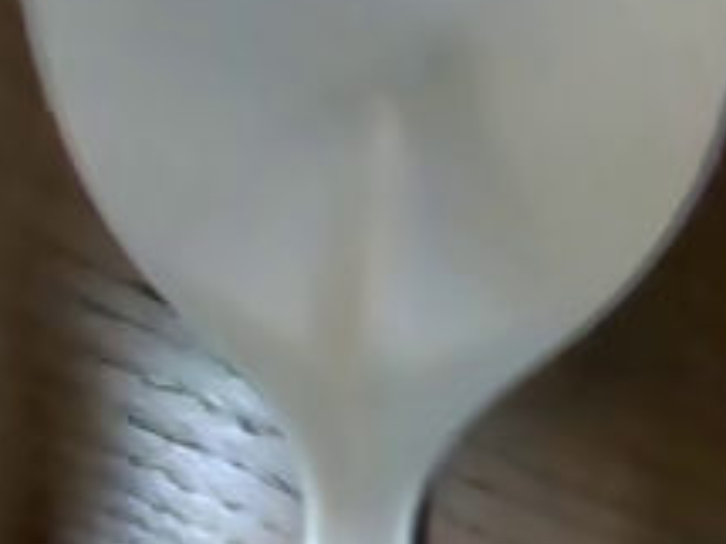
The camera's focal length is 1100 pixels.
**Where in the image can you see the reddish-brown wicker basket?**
No reddish-brown wicker basket in view, so I can't say.

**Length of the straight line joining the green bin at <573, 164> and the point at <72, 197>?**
I don't see a green bin.

